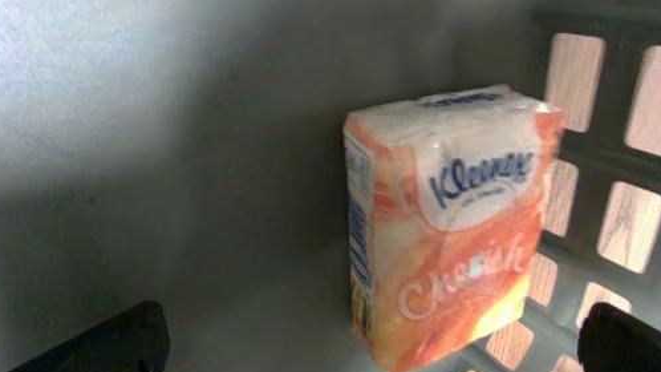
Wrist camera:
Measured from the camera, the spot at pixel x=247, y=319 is 116 millimetres away.
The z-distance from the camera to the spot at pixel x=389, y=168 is 91 millimetres.
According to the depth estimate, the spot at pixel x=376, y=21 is 99 millimetres from the camera.
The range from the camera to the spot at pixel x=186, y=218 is 97 millimetres.
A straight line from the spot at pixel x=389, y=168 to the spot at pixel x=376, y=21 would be 35 millimetres long.
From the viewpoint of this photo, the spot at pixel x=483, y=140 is 97 millimetres away.
